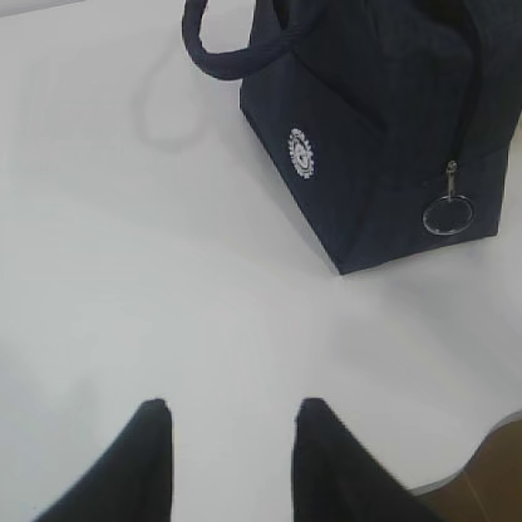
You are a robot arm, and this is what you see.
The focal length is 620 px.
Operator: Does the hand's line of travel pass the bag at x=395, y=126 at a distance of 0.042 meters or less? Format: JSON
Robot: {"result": false}
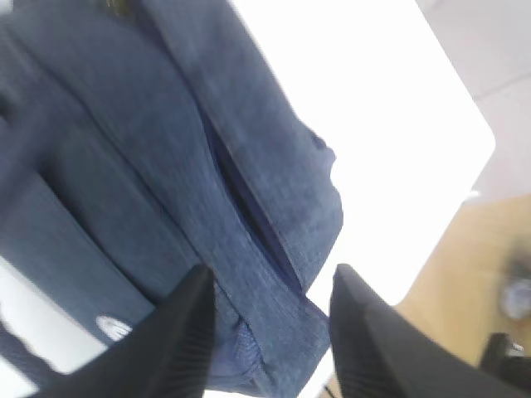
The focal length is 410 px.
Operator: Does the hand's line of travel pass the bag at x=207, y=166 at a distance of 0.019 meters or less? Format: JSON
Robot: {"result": false}
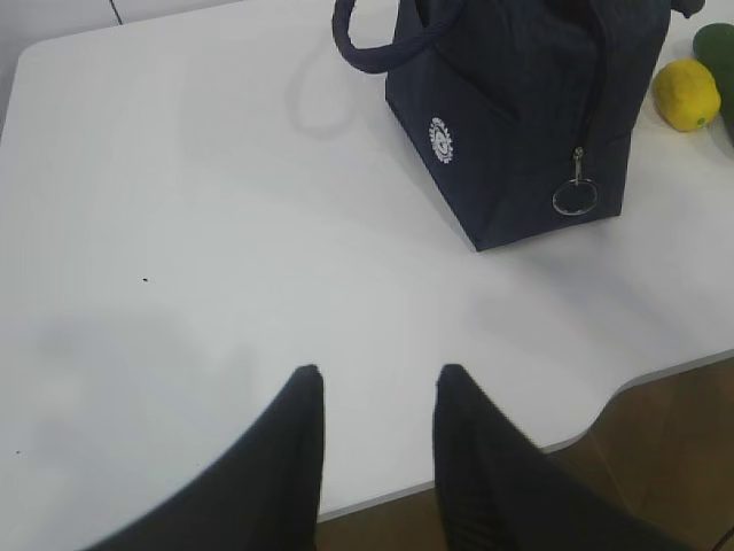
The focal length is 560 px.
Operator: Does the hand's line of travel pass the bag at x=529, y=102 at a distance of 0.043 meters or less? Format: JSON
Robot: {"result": false}
